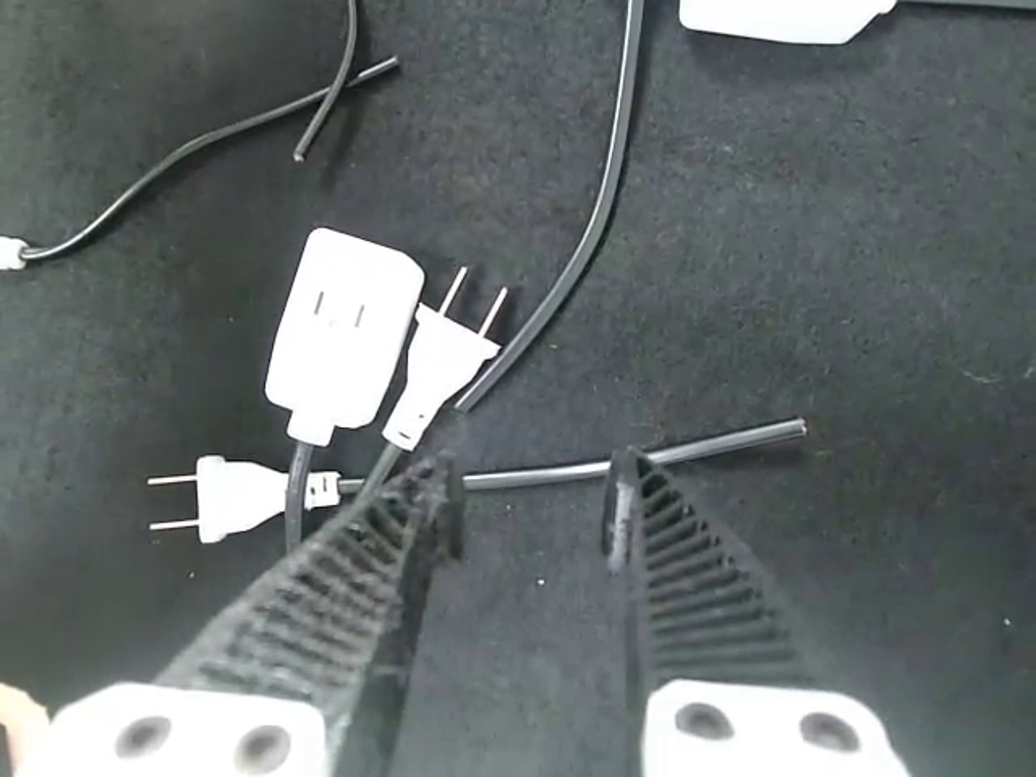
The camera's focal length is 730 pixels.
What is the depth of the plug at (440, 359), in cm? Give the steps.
Actual span: about 2.0 cm
Edge pixels: (412, 335), (467, 383)
Span in pixels = sqrt((467 - 412)^2 + (383 - 335)^2) = 73 px
Distance from the camera = focal length * actual span / span in pixels = 730 * 2.0 / 73 = 20.0 cm
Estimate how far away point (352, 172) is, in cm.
21.3
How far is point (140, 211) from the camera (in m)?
0.219
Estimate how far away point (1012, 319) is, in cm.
19.3
